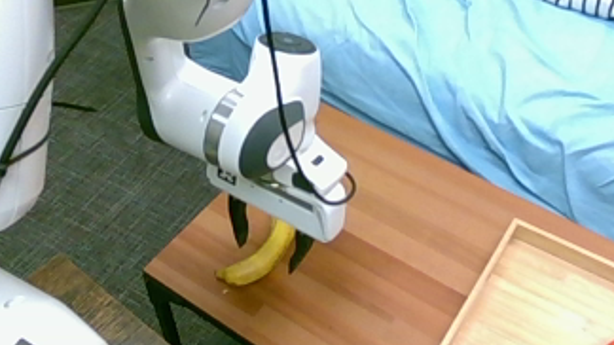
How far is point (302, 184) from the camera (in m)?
0.92
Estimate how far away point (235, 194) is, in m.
1.04
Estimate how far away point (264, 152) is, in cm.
81.0
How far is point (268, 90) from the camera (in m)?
0.82
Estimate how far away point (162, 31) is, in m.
0.69
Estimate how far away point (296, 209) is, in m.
0.97
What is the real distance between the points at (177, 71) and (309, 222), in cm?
27.3
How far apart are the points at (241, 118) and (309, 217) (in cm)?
21.2
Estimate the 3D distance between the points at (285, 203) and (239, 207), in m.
0.09
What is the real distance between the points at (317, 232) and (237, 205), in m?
0.14
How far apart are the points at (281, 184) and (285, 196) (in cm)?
1.6
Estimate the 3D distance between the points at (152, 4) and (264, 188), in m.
0.38
